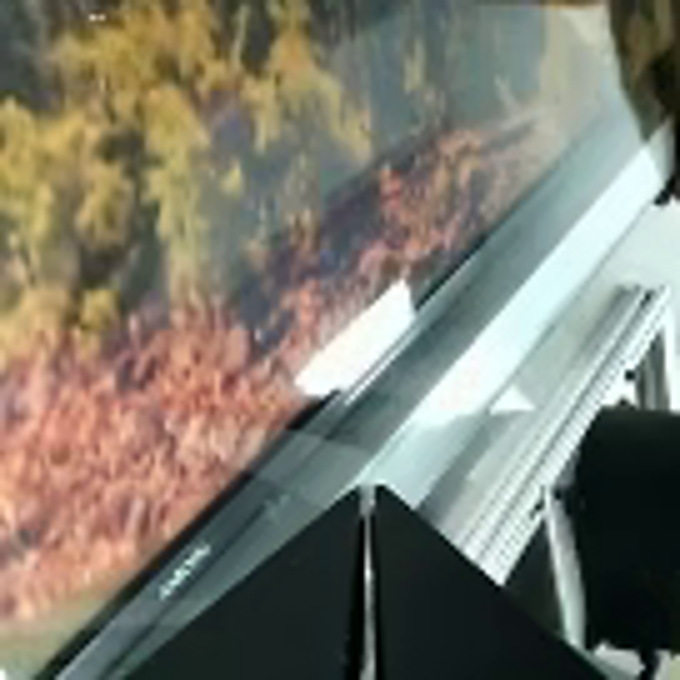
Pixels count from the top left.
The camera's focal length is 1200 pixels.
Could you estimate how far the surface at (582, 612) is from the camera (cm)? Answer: 70.9 centimeters
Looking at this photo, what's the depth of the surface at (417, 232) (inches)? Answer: 22.6 inches
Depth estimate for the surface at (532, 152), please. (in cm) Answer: 68.3 centimeters
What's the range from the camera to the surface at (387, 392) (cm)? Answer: 55.3 centimeters
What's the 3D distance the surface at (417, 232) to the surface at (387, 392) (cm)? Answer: 8.0 centimeters
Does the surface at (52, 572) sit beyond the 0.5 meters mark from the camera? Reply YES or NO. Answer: NO
